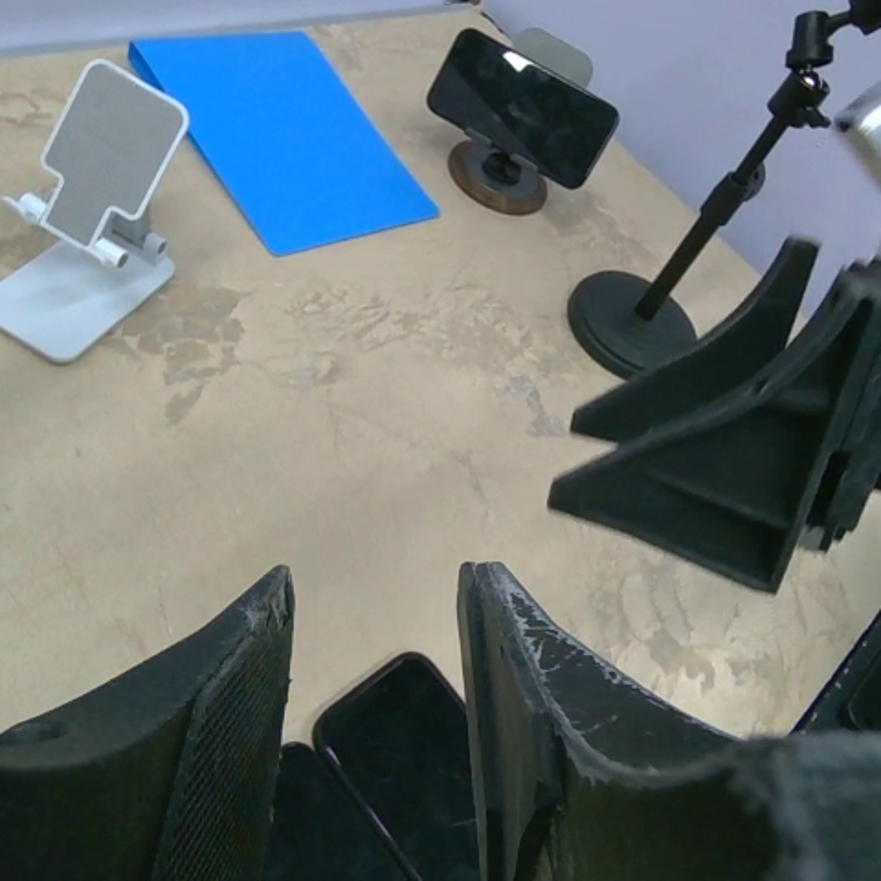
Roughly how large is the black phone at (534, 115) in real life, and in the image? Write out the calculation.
Physical span ≈ 14.3 cm
Opposite edges: (443, 64), (600, 153)
Span in pixels = sqrt((600 - 443)^2 + (153 - 64)^2) = 180 px
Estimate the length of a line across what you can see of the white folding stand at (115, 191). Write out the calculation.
Physical span ≈ 16.0 cm
Opposite edges: (25, 342), (172, 99)
Span in pixels = sqrt((172 - 25)^2 + (342 - 99)^2) = 284 px
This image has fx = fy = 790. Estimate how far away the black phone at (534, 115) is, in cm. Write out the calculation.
Distance from the camera = focal length * physical span / span in pixels = 790 * 14.3 / 180 = 62.8 cm
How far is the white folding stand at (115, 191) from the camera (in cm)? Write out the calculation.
Distance from the camera = focal length * physical span / span in pixels = 790 * 16.0 / 284 = 44.5 cm
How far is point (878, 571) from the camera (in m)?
0.589
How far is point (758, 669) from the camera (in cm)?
50.0
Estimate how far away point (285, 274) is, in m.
0.550
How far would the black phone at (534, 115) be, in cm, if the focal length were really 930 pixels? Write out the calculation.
Distance from the camera = focal length * physical span / span in pixels = 930 * 14.3 / 180 = 73.9 cm
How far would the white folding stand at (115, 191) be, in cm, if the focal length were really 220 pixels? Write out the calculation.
Distance from the camera = focal length * physical span / span in pixels = 220 * 16.0 / 284 = 12.4 cm
